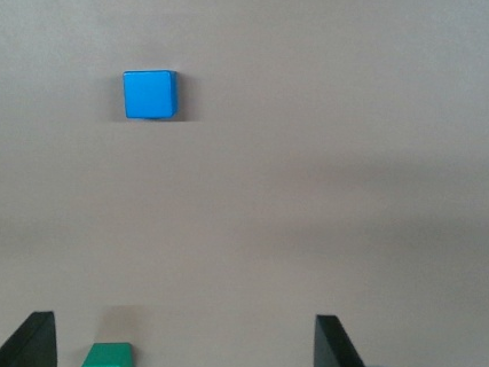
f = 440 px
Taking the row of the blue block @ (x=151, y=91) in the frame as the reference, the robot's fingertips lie below it.
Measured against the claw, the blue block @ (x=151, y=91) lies left.
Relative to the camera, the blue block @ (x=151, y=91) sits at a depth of 464 mm.
